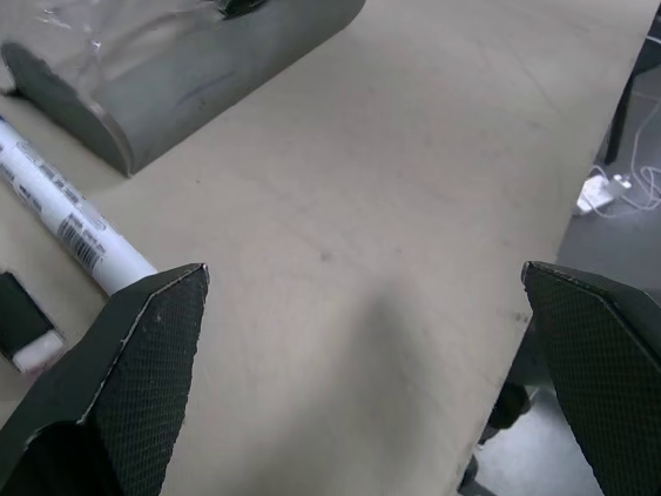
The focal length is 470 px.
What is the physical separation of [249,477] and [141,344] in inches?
1.73

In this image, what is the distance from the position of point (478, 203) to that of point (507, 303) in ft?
0.129

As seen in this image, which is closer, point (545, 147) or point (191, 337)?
point (191, 337)

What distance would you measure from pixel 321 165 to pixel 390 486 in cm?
9.9

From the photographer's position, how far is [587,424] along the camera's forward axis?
7.8 centimetres

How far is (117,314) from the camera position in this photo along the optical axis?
71 mm

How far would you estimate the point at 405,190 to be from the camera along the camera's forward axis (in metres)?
0.156

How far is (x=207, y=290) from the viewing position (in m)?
0.114

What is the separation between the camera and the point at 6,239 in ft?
0.393

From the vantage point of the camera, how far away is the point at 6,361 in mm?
101

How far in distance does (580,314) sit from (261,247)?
8.2 cm

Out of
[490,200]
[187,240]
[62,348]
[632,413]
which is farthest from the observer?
[490,200]

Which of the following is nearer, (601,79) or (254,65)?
(254,65)

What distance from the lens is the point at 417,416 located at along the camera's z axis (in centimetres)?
10.9

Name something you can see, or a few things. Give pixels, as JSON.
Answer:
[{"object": "floor", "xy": [627, 185]}]

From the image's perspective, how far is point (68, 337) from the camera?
10.7 cm

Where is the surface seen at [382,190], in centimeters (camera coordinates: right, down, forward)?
(1.7, -1.9, 15.4)

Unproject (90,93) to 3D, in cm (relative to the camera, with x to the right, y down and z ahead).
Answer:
(-6.6, -4.3, 12.5)
